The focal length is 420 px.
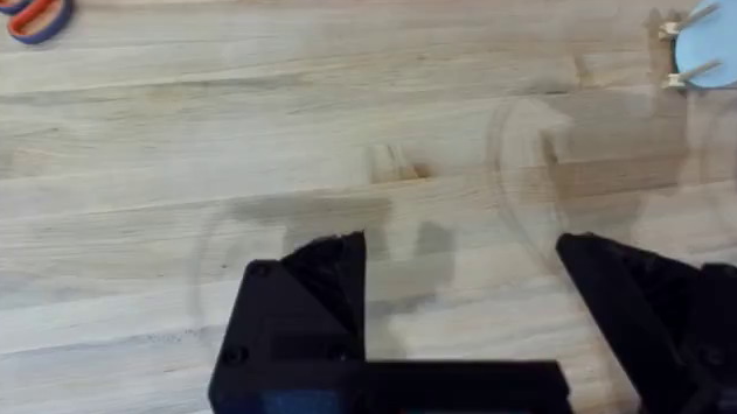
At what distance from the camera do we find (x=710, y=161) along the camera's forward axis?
56.4cm

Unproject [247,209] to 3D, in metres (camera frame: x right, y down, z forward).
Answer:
(-0.138, 0.003, 0.483)

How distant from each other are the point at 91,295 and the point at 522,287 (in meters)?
0.492

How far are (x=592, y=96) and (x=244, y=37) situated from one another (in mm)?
437

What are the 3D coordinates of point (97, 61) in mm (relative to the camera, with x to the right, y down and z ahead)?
(-301, -162, 471)

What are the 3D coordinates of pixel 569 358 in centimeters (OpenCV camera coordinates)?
(24.7, 18.7, 52.3)

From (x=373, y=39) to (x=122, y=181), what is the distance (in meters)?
0.331

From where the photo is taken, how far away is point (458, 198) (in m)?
0.516

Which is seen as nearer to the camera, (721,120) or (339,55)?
(339,55)

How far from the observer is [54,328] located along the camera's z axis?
449 millimetres

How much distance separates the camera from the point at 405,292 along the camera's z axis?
501 mm

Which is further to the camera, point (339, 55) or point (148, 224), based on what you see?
point (339, 55)

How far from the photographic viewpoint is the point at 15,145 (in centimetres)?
45.5

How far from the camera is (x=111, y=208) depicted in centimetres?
46.4

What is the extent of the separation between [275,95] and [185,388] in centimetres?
34.4

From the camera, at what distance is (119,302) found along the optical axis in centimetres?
45.9

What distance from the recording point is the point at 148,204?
469 mm

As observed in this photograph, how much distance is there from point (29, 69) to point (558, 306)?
2.181 feet

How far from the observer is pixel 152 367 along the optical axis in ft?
1.507

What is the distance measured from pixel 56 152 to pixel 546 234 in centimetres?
57.1

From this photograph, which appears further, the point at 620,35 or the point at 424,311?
the point at 620,35
